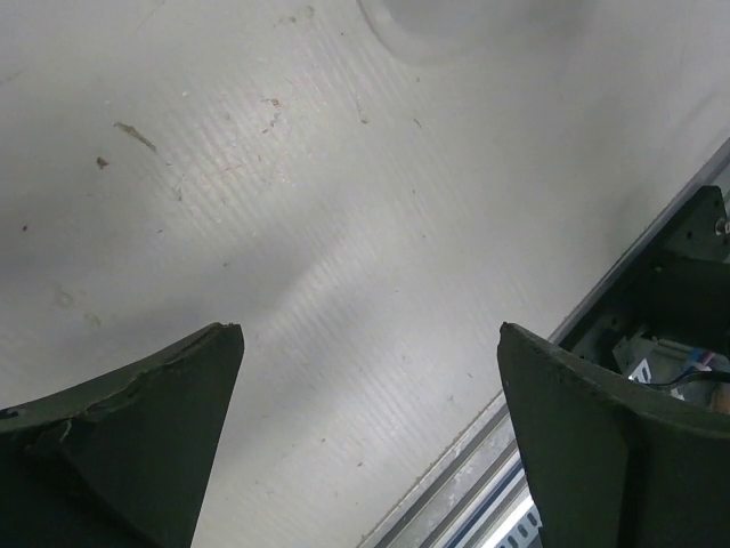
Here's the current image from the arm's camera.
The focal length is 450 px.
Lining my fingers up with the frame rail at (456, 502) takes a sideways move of 5.8 cm to the right.
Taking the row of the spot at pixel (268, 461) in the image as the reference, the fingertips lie above it.
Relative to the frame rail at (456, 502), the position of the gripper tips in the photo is higher.
